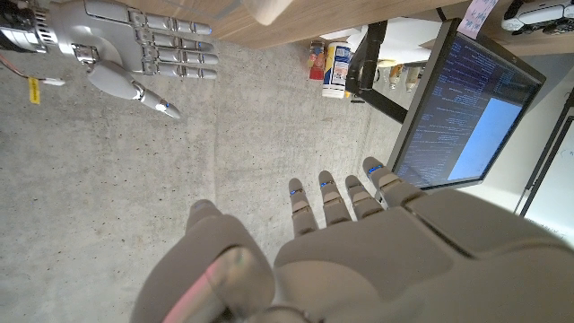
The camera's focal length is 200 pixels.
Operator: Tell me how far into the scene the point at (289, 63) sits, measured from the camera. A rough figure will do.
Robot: 99 centimeters
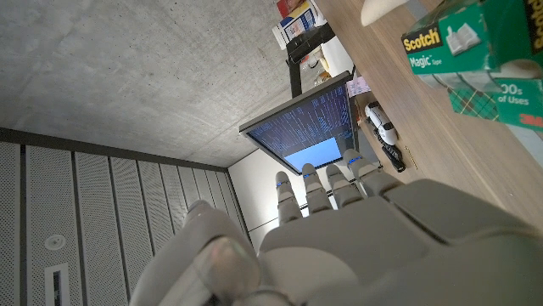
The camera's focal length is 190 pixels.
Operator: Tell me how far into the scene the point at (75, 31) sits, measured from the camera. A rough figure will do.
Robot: 78 centimeters
